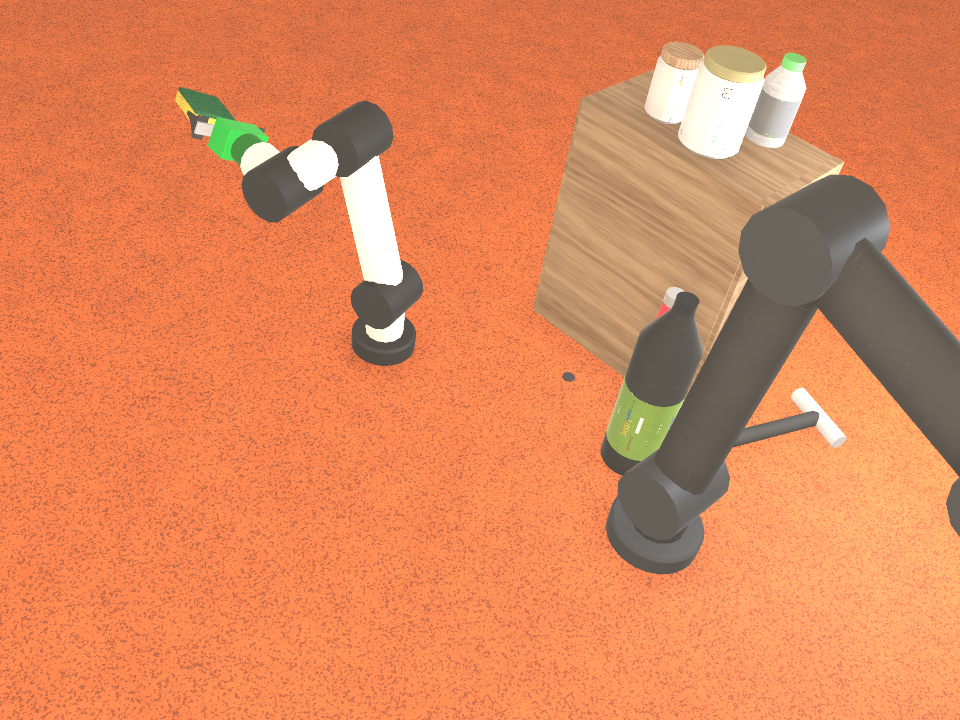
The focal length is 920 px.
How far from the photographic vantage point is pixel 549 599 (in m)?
1.20

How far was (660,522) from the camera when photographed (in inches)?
46.59

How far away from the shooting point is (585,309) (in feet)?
4.99

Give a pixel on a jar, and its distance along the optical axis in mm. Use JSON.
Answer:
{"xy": [722, 101], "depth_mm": 1205}

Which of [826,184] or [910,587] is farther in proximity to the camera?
[910,587]

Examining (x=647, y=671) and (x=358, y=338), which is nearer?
(x=647, y=671)

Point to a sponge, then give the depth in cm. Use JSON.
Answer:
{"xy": [202, 105], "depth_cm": 139.5}

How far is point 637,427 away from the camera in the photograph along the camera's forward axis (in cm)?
129.7

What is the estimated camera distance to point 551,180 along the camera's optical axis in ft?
6.32

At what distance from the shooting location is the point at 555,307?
157.1 centimetres

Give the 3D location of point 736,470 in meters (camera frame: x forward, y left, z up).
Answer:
(1.406, -0.390, -0.168)

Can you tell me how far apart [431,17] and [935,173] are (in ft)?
4.28

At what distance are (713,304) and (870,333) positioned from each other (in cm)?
46.7

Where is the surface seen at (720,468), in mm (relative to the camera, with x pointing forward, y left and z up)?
(1201, -313, -141)

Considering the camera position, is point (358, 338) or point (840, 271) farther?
point (358, 338)

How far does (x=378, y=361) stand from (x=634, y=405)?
418mm

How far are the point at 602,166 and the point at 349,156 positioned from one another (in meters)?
0.38

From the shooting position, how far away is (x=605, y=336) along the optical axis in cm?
151.3

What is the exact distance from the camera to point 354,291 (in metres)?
1.40
